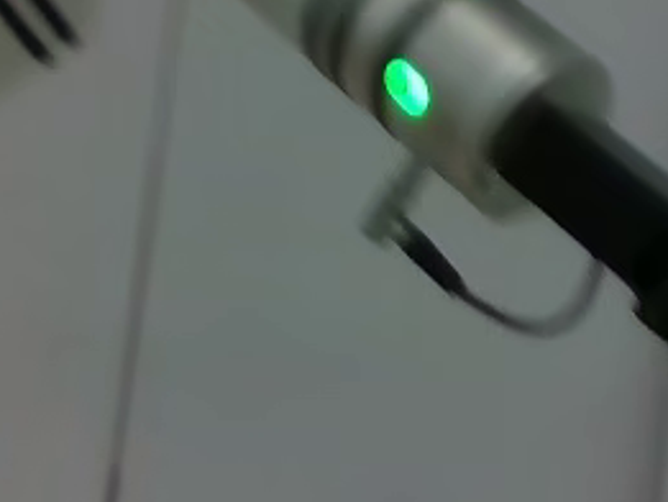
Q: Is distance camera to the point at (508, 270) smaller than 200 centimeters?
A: Yes
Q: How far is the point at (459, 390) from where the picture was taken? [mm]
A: The camera is 1047 millimeters from the point at (459, 390).
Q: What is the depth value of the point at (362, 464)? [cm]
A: The point at (362, 464) sits about 102.3 centimeters away.
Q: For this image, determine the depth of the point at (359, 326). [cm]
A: Maybe 101.6 centimeters.
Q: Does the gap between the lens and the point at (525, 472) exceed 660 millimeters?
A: Yes
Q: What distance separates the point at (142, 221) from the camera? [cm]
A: It's 95.5 centimeters away.
